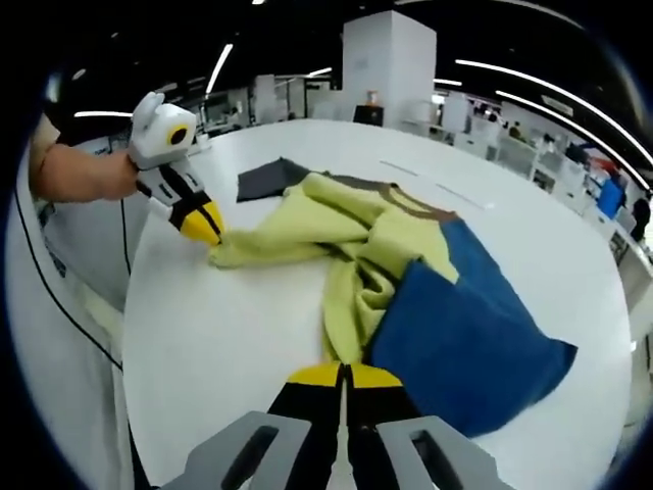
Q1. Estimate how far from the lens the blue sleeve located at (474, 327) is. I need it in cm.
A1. 13.3 cm.

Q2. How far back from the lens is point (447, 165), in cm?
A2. Maybe 52.6 cm.

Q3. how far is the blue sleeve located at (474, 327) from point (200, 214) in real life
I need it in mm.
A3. About 280 mm, straight-line.

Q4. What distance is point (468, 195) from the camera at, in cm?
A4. Looks like 36.7 cm.

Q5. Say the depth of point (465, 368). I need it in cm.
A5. Roughly 11.9 cm.

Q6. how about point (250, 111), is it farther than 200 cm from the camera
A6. yep

